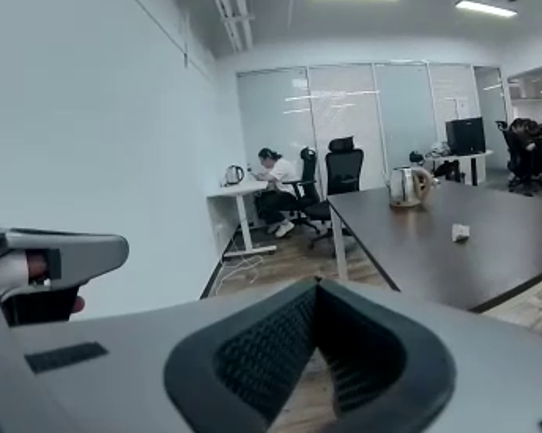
depth reading for the kettle seen at (408, 188): 95 centimetres
depth reading for the tea bag seen at (460, 235): 56 centimetres
3D dist the tea bag seen at (460, 235) to the kettle seen at (408, 188): 44 centimetres
